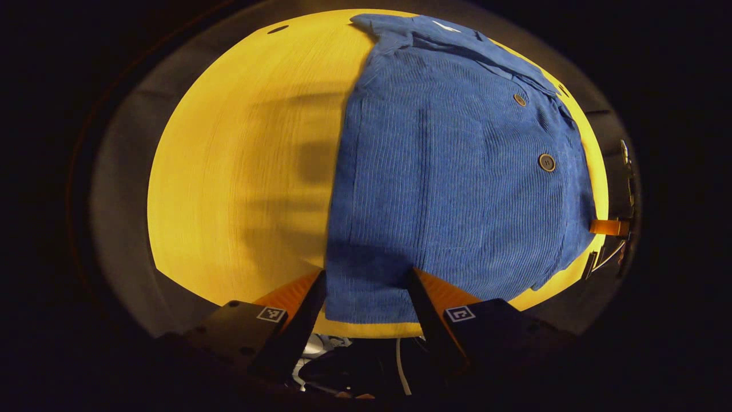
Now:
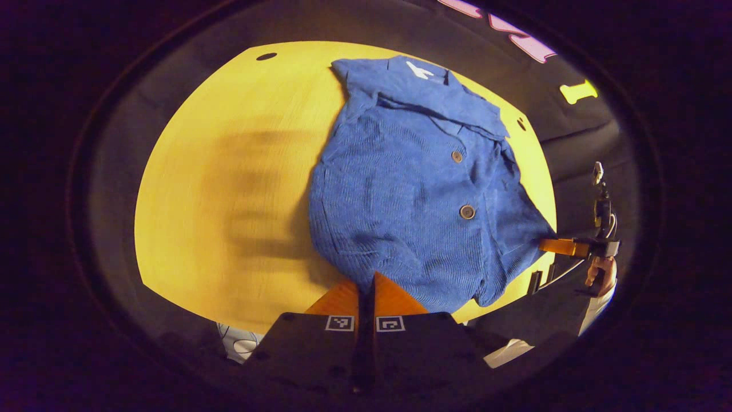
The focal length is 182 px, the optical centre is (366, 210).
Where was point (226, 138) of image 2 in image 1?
[238, 95]
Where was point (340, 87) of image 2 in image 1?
[365, 35]
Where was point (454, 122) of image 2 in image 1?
[504, 70]
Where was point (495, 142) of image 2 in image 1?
[549, 97]
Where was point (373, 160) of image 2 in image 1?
[424, 91]
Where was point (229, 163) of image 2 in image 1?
[239, 117]
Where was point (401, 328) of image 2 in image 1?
on the gripper
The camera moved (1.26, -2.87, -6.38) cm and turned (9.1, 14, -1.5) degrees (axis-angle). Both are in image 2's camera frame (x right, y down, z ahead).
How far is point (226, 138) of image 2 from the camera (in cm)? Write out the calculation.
Match in image 1: (238, 95)
Lens distortion: too large to triangulate
Depth by eye: about 18.6 cm
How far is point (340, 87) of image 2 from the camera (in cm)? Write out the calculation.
Match in image 1: (365, 35)
Lens distortion: too large to triangulate
Depth by eye: about 24.4 cm
